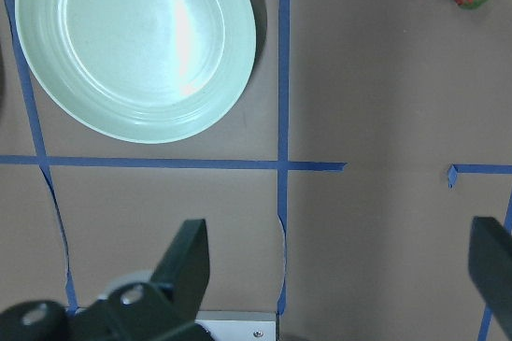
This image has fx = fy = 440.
Gripper-view vertical move to the pale green plate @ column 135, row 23 ... Up.
the pale green plate lateral offset from jaws ... 16 cm to the left.
forward gap from fingertips along the approach axis to the pale green plate ... 24 cm.
